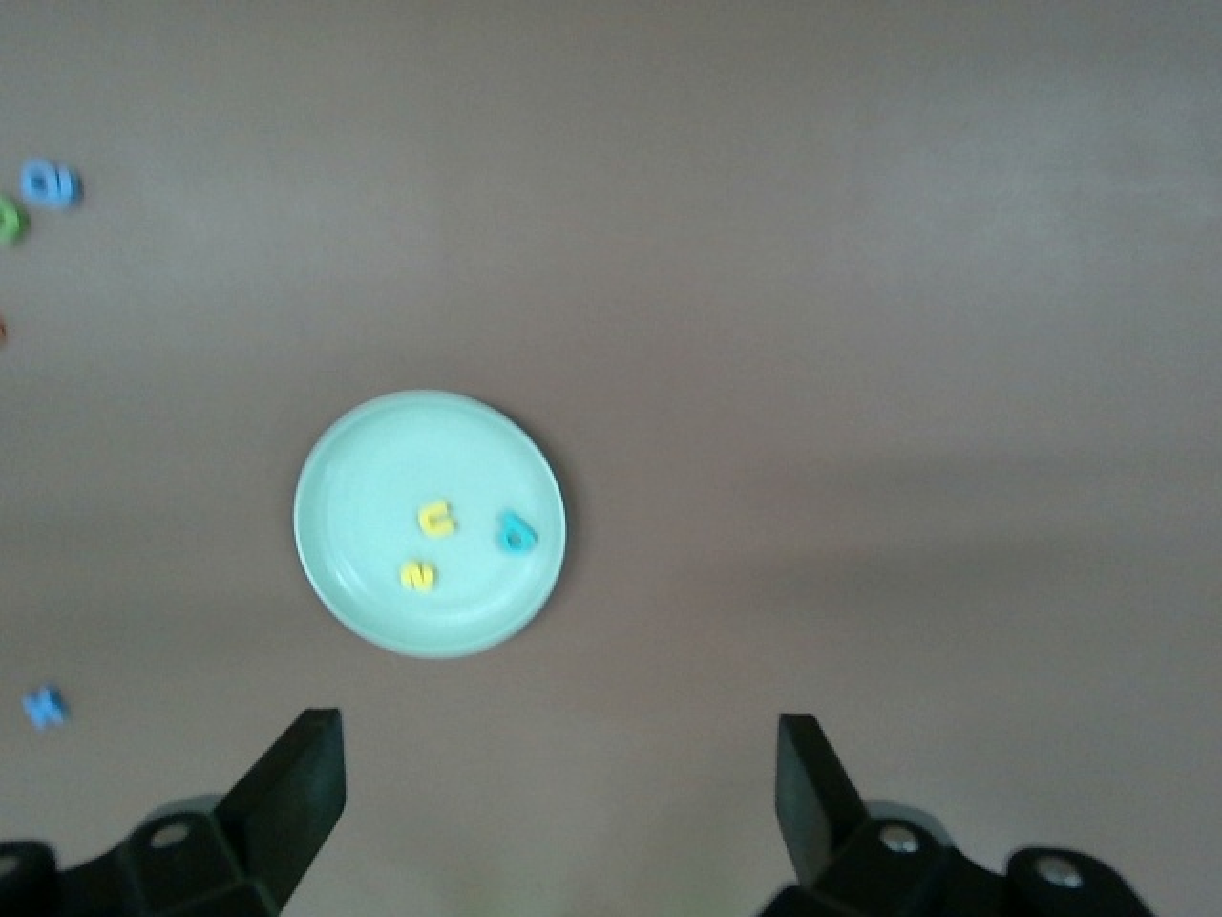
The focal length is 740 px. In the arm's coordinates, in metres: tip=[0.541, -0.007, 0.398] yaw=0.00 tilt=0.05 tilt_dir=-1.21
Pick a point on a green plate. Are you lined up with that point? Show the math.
Green plate: at (363, 499)
Spot straight below the gripper: (586, 453)
Offset right in the picture ≈ -0.169 m
Offset up in the picture ≈ -0.031 m
Picture right, in the arm's axes = (cos(yaw), sin(yaw)) = (cos(0.00), sin(0.00)) = (1.000, 0.000)
Picture up, in the arm's axes = (-sin(yaw), cos(yaw)) = (0.000, 1.000)
Move = offset right × picture right + offset up × picture up = -0.169 × (1.000, 0.000) + (-0.031) × (0.000, 1.000) = (-0.169, -0.031) m
Target = tip + move = (0.541, -0.007) + (-0.169, -0.031) = (0.372, -0.038) m
Length of the move = √((-0.169)² + (-0.031)²) = 0.172 m
Lined up (within 0.02 m)? 0.172 ≥ 0.02, so no
